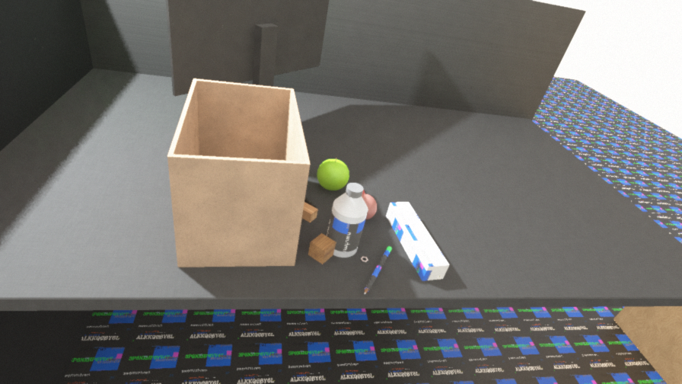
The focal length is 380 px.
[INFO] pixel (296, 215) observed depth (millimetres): 636
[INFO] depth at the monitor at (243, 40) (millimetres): 957
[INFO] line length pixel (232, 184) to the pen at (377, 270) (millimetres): 316
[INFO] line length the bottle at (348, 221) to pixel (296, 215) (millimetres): 105
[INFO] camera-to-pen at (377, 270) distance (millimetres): 722
